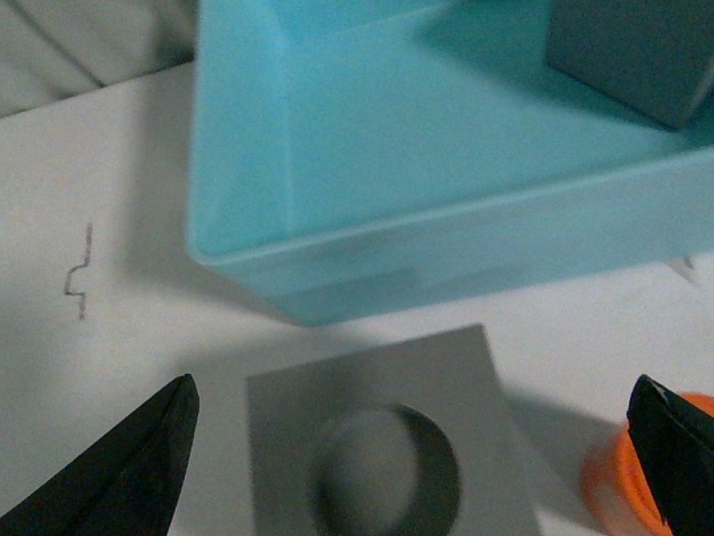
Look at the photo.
Prompt: What distance is the white table at x=35, y=382 from the camera at? Tell me briefly.
Response: Around 12.5 in.

Prompt: closer to camera: point x=458, y=131 or point x=122, y=506? Tell me briefly.
Response: Point x=122, y=506.

Prompt: Say the depth of point x=531, y=158. Answer in a sentence.
Response: Point x=531, y=158 sits about 11.8 in away.

Prompt: Could you work out the distance between point x=458, y=131 and the white table at x=35, y=382? Tell me briefly.
Response: Approximately 11.7 in.

Prompt: Is it point x=706, y=369 or point x=706, y=398 that's closer to the camera? Answer in a sentence.
Response: It's point x=706, y=398.

Prompt: For point x=334, y=107 and point x=362, y=339, whose distance to the camera is larger? Answer in a sentence.
Response: That's point x=334, y=107.

